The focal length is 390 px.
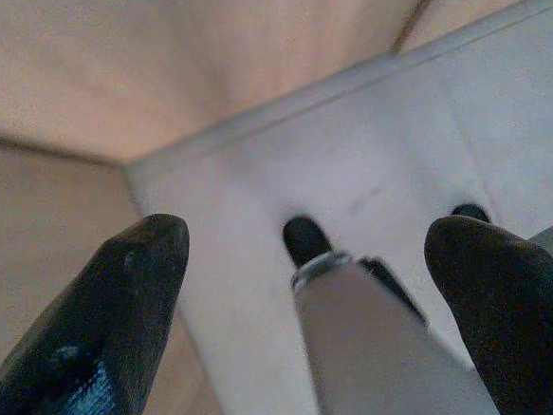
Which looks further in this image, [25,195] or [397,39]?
[397,39]

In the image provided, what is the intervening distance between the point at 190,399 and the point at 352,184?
1.388 feet

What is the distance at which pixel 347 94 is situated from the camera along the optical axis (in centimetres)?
64.4

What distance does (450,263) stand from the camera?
9.0cm

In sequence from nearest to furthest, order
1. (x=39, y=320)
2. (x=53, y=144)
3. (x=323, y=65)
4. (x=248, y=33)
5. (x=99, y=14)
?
1. (x=39, y=320)
2. (x=99, y=14)
3. (x=248, y=33)
4. (x=53, y=144)
5. (x=323, y=65)

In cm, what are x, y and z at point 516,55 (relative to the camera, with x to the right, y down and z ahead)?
(40.1, -25.4, 62.9)

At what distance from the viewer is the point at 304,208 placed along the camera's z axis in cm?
65.9

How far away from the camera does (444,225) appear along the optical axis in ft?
0.328

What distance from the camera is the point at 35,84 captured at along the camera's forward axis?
300mm

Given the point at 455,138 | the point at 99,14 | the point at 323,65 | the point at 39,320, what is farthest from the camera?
the point at 455,138

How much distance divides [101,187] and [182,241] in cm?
50.8

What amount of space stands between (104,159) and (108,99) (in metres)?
0.215

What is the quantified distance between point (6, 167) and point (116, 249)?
394 millimetres

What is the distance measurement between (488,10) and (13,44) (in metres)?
0.610

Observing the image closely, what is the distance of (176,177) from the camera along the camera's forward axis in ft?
2.173

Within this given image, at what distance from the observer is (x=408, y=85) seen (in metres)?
0.639

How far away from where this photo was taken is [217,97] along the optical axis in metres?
0.506

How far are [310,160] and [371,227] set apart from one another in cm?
15.3

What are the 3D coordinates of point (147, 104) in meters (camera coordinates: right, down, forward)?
(-0.146, -0.116, 0.434)

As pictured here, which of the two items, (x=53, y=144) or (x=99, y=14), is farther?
(x=53, y=144)

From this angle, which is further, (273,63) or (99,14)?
(273,63)

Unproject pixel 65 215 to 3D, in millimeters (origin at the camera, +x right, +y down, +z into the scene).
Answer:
(-247, 9, 452)

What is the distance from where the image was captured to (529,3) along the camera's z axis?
2.047ft
